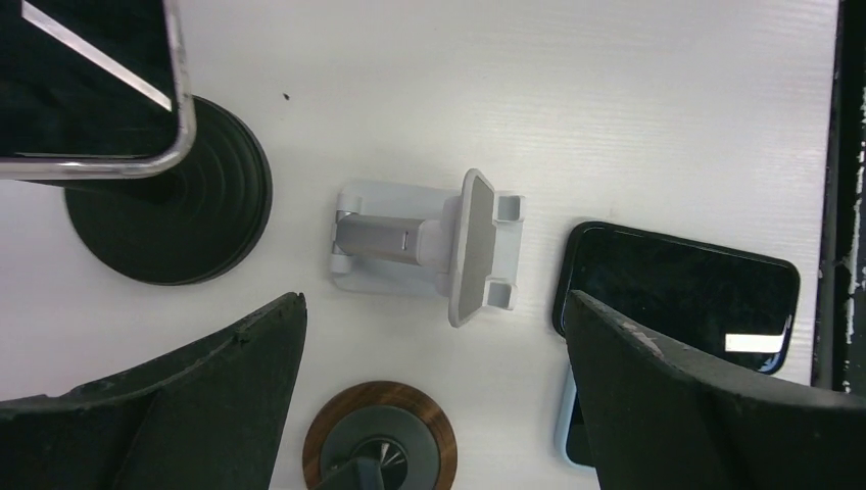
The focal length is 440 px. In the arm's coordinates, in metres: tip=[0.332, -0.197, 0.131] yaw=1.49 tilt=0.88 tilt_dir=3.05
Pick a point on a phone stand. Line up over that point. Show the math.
Phone stand: pixel (425, 242)
Going straight down, the gripper lands at: (432, 276)
Offset right in the image ≈ -0.004 m
Offset up in the image ≈ 0.020 m
Image right, in the arm's axes = (cos(yaw), sin(yaw)) = (cos(1.49), sin(1.49)) = (0.081, 0.997)
Image up, in the arm's axes = (-sin(yaw), cos(yaw)) = (-0.997, 0.081)
Move = offset right · image right + offset up · image up = -0.004 · (0.081, 0.997) + 0.020 · (-0.997, 0.081) = (-0.020, -0.002) m
New position = tip + move = (0.332, -0.197) + (-0.020, -0.002) = (0.312, -0.199) m
Length of the move = √((-0.020)² + (-0.002)²) = 0.02010 m
Already lined up (within 0.02 m)? 0.02010 ≥ 0.02, so no
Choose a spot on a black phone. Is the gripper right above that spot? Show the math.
Black phone: pixel (711, 293)
Going straight down, the gripper lands at: (432, 276)
Offset right in the image ≈ 0.174 m
Offset up in the image ≈ -0.012 m
Image right, in the arm's axes = (cos(yaw), sin(yaw)) = (cos(1.49), sin(1.49)) = (0.081, 0.997)
Image up, in the arm's axes = (-sin(yaw), cos(yaw)) = (-0.997, 0.081)
Move = offset right · image right + offset up · image up = 0.174 · (0.081, 0.997) + (-0.012) · (-0.997, 0.081) = (0.026, 0.173) m
New position = tip + move = (0.332, -0.197) + (0.026, 0.173) = (0.358, -0.024) m
Length of the move = √(0.026² + 0.173²) = 0.175 m
Lined up (within 0.02 m)? 0.175 ≥ 0.02, so no
